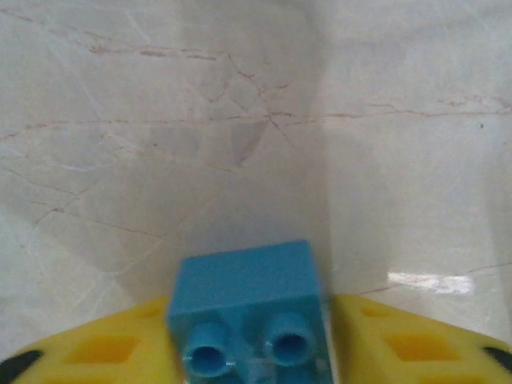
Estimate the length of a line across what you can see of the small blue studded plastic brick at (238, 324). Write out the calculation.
Real size ≈ 3.0 cm
Endpoints: (169, 331), (322, 316)
Apparent size = √((322 - 169)² + (331 - 316)²) = 154 px
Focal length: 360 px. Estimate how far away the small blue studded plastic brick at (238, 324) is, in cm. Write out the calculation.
Depth = focal length · real size / apparent size = 360 · 3.0 / 154 = 7.0 cm
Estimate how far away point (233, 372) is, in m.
0.074
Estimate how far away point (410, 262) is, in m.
0.087
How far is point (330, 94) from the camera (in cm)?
7.1
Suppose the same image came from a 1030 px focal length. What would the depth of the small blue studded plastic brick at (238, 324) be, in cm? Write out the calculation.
Depth = focal length · real size / apparent size = 1030 · 3.0 / 154 = 20.1 cm
